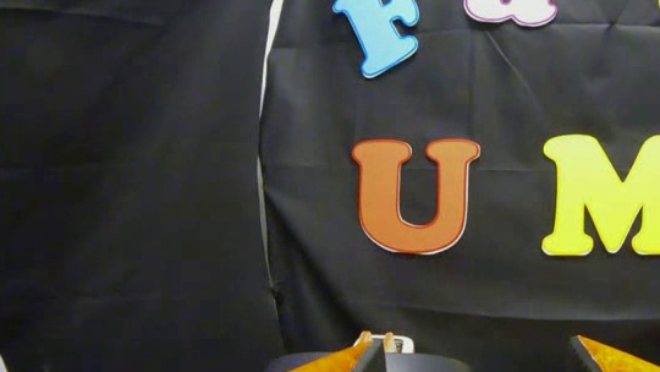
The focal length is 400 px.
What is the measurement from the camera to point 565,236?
67.3cm

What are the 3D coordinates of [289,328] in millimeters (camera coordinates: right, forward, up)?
(-149, 1070, -453)

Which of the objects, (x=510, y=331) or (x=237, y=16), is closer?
(x=510, y=331)

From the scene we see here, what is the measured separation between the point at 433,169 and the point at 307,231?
15.10 inches

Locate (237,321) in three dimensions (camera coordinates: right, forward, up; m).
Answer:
(-0.277, 0.982, -0.393)

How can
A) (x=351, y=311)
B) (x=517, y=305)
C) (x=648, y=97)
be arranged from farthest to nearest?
(x=351, y=311), (x=517, y=305), (x=648, y=97)

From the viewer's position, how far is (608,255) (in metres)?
0.623

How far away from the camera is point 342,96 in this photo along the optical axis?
3.257 feet

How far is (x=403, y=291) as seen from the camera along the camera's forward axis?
87.5 cm

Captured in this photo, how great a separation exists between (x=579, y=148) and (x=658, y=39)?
337mm

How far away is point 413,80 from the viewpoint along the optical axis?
0.883m

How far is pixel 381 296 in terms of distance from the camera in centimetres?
90.6

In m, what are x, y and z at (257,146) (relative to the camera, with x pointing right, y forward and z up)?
(-0.206, 1.068, 0.118)

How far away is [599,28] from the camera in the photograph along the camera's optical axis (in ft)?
2.043

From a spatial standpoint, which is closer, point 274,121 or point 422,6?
point 422,6

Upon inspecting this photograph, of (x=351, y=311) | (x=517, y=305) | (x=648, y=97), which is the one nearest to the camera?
(x=648, y=97)

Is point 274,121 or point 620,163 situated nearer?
point 620,163

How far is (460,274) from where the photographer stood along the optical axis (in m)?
0.802

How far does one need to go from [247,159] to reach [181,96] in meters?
0.266

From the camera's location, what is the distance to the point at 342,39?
1000 mm

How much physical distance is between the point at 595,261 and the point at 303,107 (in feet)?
2.751

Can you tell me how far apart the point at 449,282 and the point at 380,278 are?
0.562 ft

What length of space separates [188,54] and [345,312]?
83.2 centimetres
